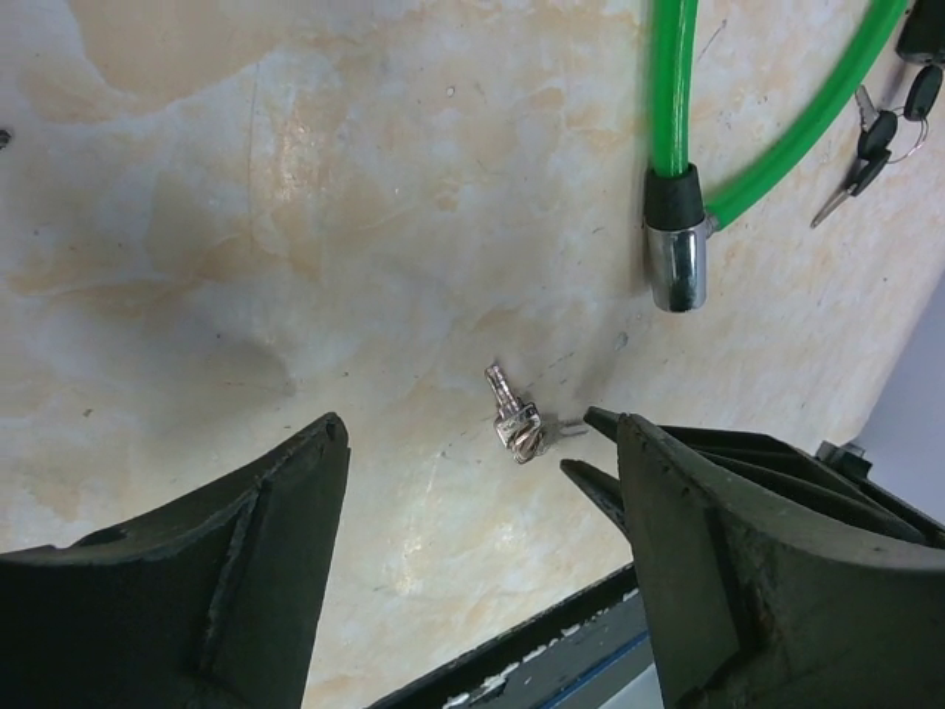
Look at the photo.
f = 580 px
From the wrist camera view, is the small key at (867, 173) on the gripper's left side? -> no
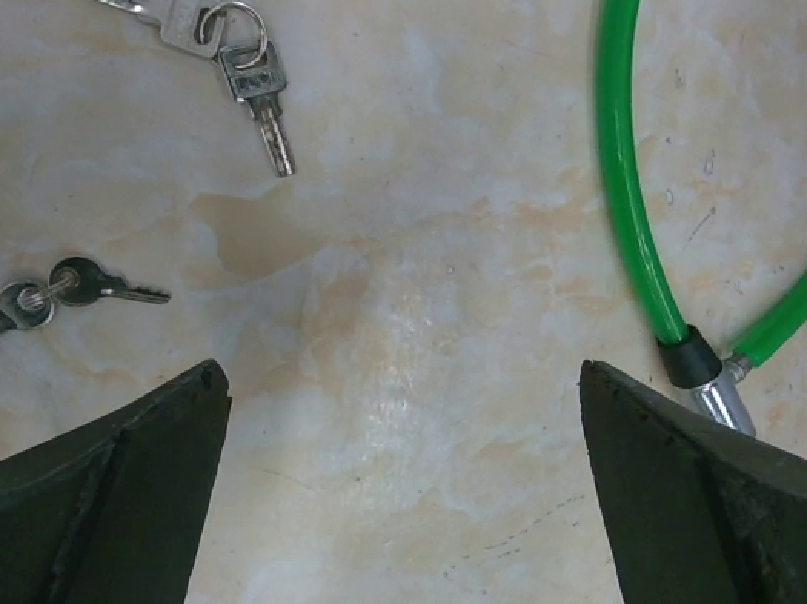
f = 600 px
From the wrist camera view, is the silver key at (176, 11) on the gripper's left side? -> yes
